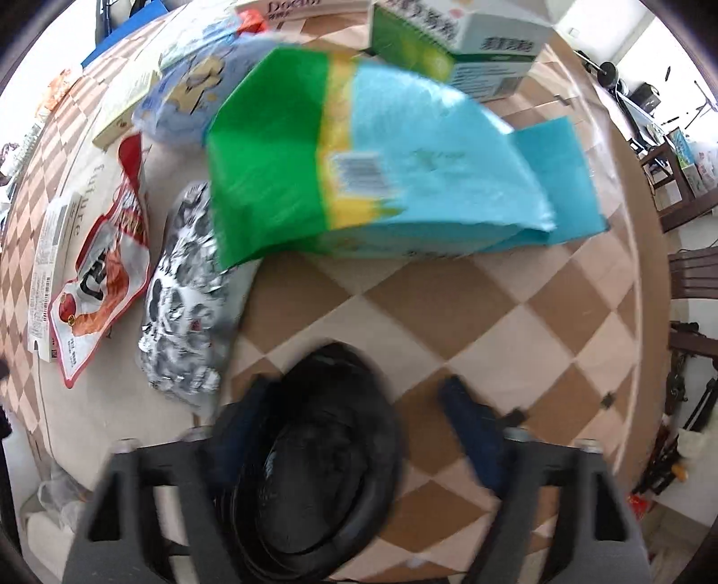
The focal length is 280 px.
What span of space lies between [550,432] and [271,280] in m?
0.173

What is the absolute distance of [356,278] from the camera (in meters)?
0.131

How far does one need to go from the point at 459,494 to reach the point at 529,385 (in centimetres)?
6.9

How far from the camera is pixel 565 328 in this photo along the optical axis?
0.118 meters

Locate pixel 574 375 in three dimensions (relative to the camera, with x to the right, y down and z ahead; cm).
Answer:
(12.3, 4.1, 11.4)

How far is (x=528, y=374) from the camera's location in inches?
4.61

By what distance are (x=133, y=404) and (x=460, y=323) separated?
8.00 inches

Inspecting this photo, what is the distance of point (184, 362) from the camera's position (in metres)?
0.129

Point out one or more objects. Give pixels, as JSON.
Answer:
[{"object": "pale blue bag", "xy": [202, 85]}, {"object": "silver foil bag", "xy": [188, 292]}]

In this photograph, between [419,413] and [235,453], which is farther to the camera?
[419,413]

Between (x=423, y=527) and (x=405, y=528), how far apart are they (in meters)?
0.010

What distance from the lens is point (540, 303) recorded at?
0.394 ft

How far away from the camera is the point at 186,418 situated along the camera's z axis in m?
0.127

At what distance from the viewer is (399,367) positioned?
0.124 m

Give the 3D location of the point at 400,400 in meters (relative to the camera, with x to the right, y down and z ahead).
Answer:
(0.022, 0.046, 0.123)

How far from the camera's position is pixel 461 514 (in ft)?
0.367
